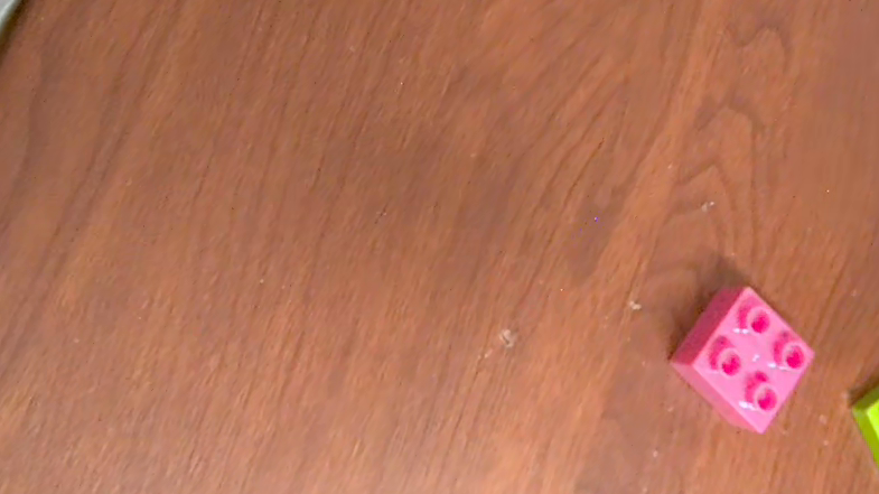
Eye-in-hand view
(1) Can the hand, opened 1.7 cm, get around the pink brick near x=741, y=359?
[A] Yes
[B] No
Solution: B
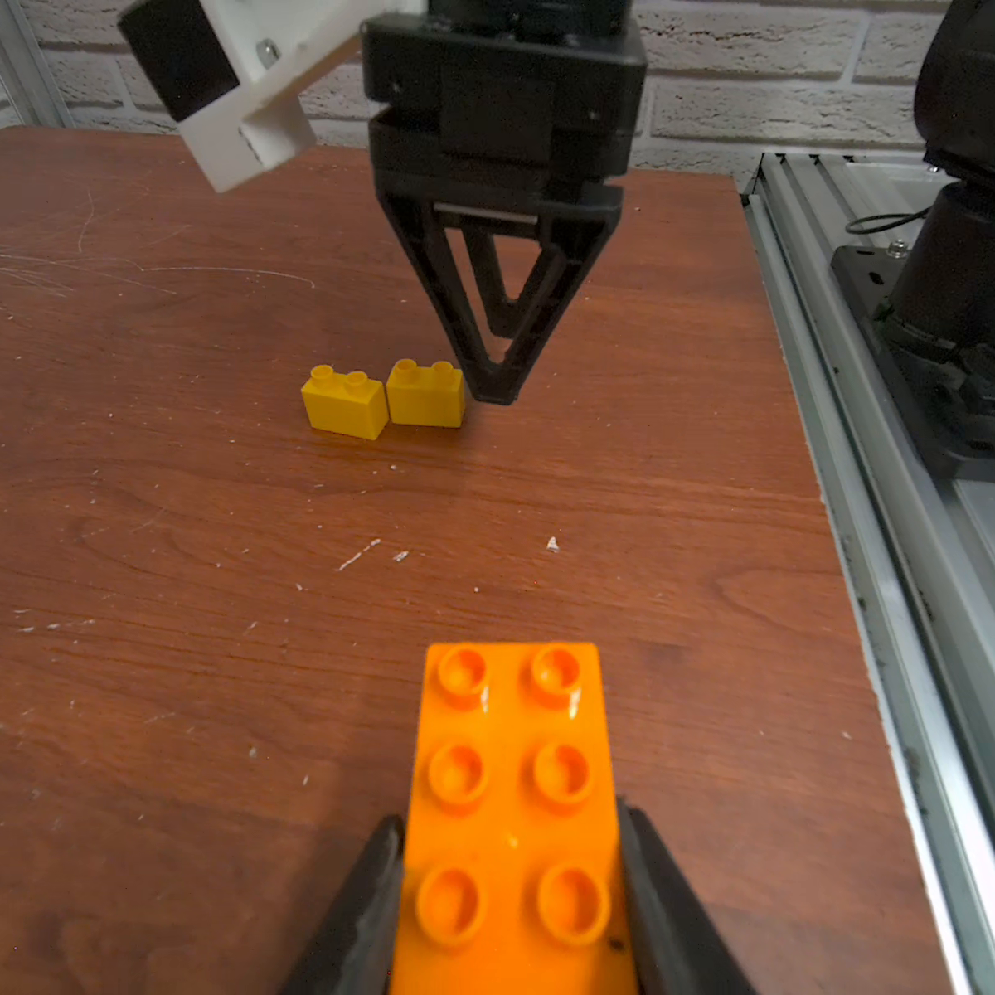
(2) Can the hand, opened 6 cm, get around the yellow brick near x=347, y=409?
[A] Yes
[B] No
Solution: A
